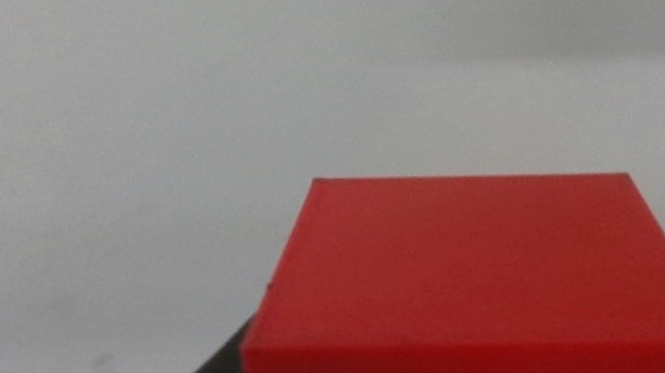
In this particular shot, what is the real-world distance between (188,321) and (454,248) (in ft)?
0.425

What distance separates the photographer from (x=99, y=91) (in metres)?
0.205

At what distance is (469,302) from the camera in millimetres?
95

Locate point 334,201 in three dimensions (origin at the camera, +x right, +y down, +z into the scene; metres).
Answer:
(0.000, 0.002, 0.123)

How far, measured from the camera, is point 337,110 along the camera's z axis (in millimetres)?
197

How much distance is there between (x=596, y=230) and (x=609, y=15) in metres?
0.087

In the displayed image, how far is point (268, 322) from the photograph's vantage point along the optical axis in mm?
96

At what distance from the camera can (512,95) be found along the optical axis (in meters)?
0.189

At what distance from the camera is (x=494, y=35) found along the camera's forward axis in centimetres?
18.5

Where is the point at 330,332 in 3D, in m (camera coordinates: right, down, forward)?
(0.000, 0.016, 0.092)

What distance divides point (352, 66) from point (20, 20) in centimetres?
7.8

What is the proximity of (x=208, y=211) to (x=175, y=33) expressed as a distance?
0.045 meters

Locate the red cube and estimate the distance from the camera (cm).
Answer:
(487, 332), 8.9 cm

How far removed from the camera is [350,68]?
0.193 m

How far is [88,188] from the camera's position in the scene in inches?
8.43

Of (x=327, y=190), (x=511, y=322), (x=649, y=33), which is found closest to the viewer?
(x=511, y=322)

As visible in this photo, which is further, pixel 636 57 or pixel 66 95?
pixel 66 95

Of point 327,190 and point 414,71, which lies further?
point 414,71
